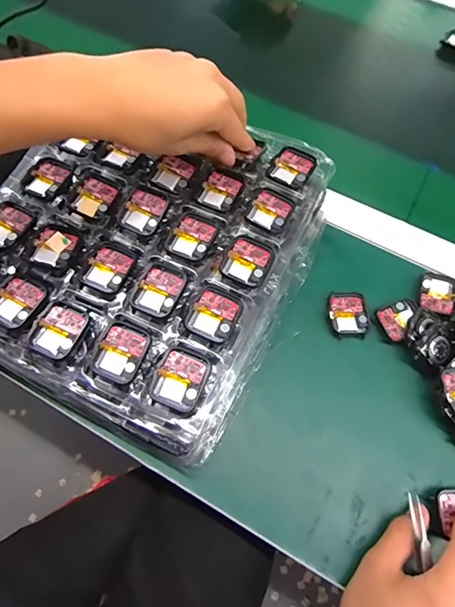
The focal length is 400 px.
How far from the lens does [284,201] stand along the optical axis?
0.363 m

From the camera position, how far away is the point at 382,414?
358mm

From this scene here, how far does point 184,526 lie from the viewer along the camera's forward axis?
424 mm

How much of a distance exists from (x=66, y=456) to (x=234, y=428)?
0.801m

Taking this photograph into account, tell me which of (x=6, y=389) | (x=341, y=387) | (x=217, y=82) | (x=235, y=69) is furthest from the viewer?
(x=235, y=69)

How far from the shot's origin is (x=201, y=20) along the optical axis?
1.048 m

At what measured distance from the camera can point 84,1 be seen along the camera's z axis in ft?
3.172

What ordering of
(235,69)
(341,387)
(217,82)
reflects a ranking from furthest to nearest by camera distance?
(235,69) → (341,387) → (217,82)

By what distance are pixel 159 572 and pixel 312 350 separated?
0.272 meters

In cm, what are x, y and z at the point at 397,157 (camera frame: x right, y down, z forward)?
(20.5, -17.5, 48.5)

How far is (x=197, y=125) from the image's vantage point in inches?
11.95

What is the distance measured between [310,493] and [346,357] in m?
0.123

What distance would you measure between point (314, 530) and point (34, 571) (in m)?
0.308

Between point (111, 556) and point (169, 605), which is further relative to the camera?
point (111, 556)

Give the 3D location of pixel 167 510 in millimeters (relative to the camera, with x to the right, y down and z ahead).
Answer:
(-64, 223, 436)

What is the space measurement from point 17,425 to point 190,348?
0.936m

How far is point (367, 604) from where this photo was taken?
279 mm

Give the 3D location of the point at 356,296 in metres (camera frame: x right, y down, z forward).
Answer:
(0.127, -0.007, 0.397)

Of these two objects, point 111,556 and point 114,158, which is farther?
point 111,556

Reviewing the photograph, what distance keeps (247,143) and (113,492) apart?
1.383 ft

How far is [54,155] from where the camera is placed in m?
0.383

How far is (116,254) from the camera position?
339 mm
